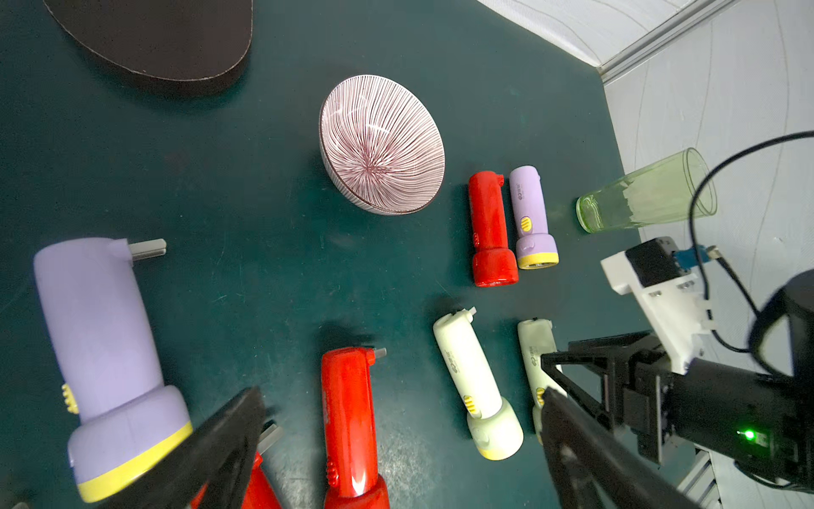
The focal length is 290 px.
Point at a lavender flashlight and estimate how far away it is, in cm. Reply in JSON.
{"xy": [538, 255], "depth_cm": 33.0}
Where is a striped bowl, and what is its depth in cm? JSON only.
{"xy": [380, 138], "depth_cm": 27.0}
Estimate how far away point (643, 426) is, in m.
0.201
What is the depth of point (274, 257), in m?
0.225
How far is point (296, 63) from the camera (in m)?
0.267
